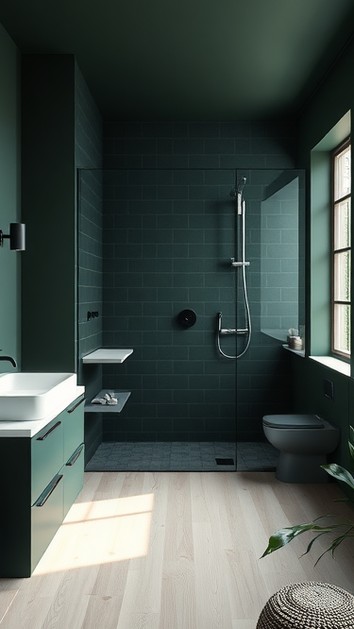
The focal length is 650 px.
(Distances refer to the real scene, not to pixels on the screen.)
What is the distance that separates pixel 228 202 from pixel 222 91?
0.90 meters

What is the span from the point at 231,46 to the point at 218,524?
3037 mm

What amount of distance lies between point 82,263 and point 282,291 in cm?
151

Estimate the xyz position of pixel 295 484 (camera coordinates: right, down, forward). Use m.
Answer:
(0.81, 1.18, 4.53)

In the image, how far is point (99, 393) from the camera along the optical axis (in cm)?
522

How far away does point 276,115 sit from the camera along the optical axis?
5917mm

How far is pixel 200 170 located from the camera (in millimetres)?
4814

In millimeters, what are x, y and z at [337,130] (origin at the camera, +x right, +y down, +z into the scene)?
(1136, -1301, 4688)

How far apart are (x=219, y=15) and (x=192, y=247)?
183 centimetres

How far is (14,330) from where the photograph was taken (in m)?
4.33

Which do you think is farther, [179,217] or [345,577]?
[179,217]

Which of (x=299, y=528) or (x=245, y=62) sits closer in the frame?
(x=299, y=528)

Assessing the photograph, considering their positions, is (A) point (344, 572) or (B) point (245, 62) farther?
(B) point (245, 62)

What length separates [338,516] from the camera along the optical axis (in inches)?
152

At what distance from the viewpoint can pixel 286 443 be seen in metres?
4.52

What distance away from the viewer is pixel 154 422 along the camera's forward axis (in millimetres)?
5549

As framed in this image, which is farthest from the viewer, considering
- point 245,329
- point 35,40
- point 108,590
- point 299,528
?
point 245,329

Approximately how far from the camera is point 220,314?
535cm

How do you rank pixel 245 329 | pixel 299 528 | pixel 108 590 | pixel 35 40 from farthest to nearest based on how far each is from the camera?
pixel 245 329, pixel 35 40, pixel 108 590, pixel 299 528

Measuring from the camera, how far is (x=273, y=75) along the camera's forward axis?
16.1ft

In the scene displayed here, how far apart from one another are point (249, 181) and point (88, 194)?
1218mm

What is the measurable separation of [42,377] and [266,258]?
6.48 feet

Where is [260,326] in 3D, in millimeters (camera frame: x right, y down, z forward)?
(643, 92, 5089)
